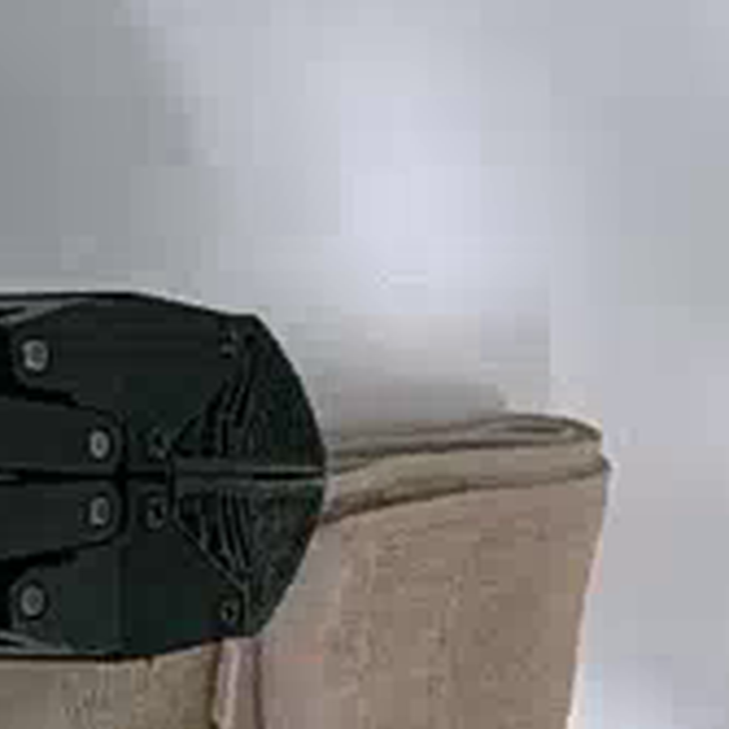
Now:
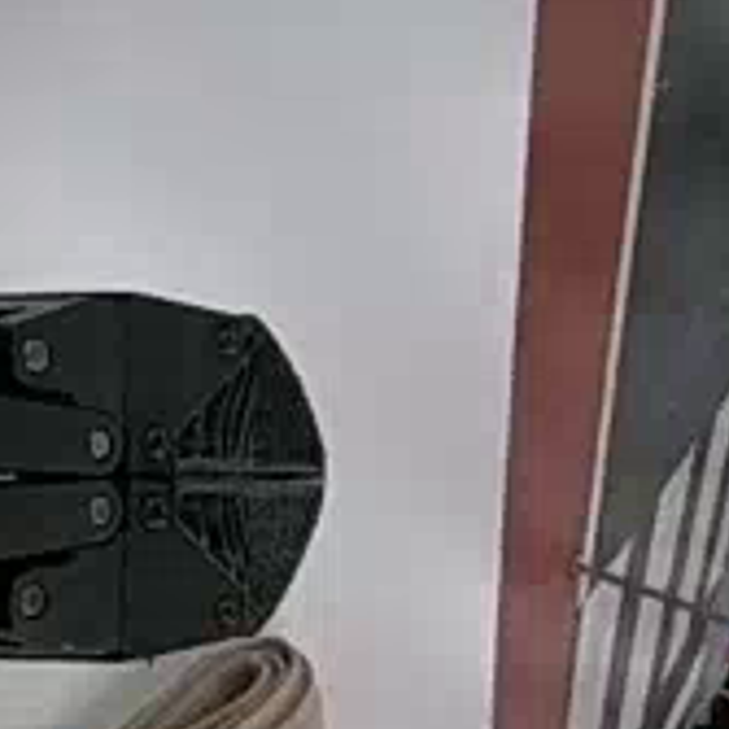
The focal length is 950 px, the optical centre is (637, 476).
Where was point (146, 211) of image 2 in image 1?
out of view
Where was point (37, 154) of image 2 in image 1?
out of view
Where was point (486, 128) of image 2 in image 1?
out of view
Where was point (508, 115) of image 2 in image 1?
out of view
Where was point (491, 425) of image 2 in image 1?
out of view
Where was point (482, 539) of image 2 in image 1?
out of view
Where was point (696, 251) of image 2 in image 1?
out of view
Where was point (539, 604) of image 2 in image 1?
out of view
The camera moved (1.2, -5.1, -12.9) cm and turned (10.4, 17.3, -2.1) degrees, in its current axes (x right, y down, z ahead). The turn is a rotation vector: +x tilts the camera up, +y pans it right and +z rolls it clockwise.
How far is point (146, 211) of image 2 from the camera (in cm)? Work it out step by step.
In image 1: out of view, so can't triangulate
Depth ≈ 32.0 cm
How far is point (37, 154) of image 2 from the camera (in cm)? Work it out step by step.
In image 1: out of view, so can't triangulate
Depth ≈ 27.9 cm
